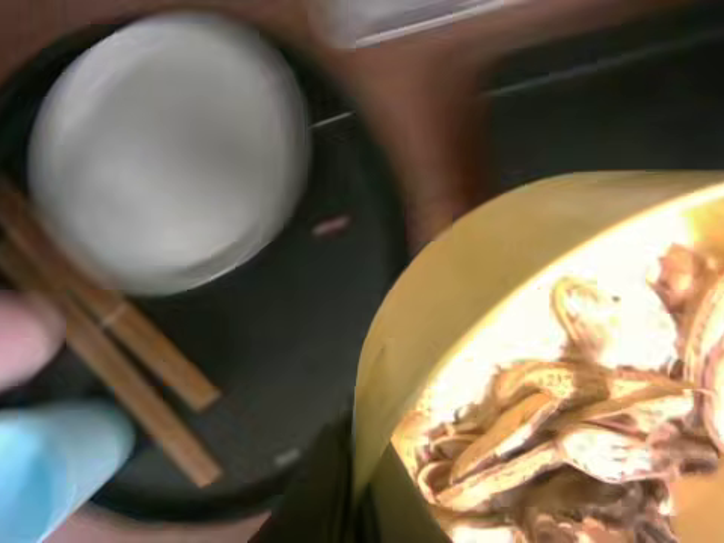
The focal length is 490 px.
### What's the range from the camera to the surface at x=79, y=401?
36.1 cm

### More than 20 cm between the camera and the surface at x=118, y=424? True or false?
True

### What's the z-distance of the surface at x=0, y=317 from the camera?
31.6 cm

